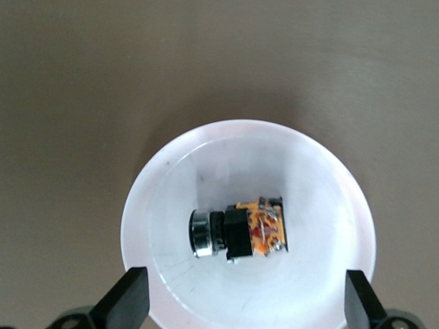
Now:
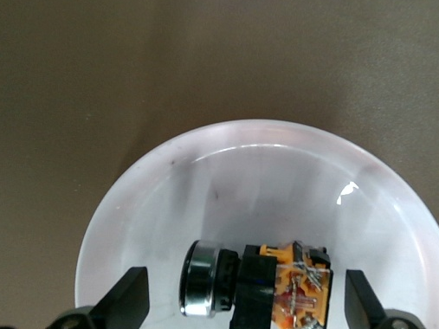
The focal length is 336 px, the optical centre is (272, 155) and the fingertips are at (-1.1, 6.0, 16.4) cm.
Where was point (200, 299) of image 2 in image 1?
[204, 244]
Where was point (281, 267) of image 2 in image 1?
[250, 212]
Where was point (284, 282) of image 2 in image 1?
[254, 221]
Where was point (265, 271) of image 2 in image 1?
[241, 217]
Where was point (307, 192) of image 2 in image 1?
[262, 163]
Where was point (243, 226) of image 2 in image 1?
[224, 194]
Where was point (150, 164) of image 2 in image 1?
[152, 167]
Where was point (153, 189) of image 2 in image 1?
[159, 184]
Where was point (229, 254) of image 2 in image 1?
[217, 213]
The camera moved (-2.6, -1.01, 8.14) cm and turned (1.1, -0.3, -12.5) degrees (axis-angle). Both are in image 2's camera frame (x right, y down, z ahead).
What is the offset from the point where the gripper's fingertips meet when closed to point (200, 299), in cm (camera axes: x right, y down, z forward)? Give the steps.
Match in image 1: (204, 244)
Lens distortion: small
Without the rotation = (204, 244) rotated by (-1.1, 0.3, 12.5) degrees = (187, 234)
Shift in y = 234 - 299 = -65 px
Pixels from centre = 234 - 155 = 79 px
Depth = (focal length * move down - pixels from centre * move ahead) / shift = (336 * (-1.01) - 79 * 8.14) / (-65) = (-339.36 - 643.06) / (-65) = -982.42 / (-65) = 15.1 cm
Right of the camera = (x - centre x) * depth / focal length = (200 - 272) * 15.1 / 336 = -3.2 cm
Down from the camera = (y - centre y) * depth / focal length = (299 - 155) * 15.1 / 336 = 6.5 cm
From the fingertips = (right, down, depth) - fingertips = (-3.2, 6.5, 15.1) - (-1.1, 6.0, 16.4) = (-2.1, 0.5, -1.3) cm
Between the fingers? maybe
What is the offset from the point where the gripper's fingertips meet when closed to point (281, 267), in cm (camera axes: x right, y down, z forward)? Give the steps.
Match in image 1: (250, 212)
Lens distortion: small
Without the rotation = (250, 212) rotated by (-1.1, 0.3, 12.5) degrees = (239, 213)
Shift in y = 213 - 267 = -54 px
Pixels from centre = 213 - 155 = 58 px
Depth = (focal length * move down - pixels from centre * move ahead) / shift = (336 * (-1.01) - 58 * 8.14) / (-54) = (-339.36 - 472.12) / (-54) = -811.48 / (-54) = 15.0 cm
Right of the camera = (x - centre x) * depth / focal length = (281 - 272) * 15.0 / 336 = 0.4 cm
Down from the camera = (y - centre y) * depth / focal length = (267 - 155) * 15.0 / 336 = 5.0 cm
From the fingertips = (right, down, depth) - fingertips = (0.4, 5.0, 15.0) - (-1.1, 6.0, 16.4) = (1.5, -1.0, -1.4) cm
Between the fingers? maybe
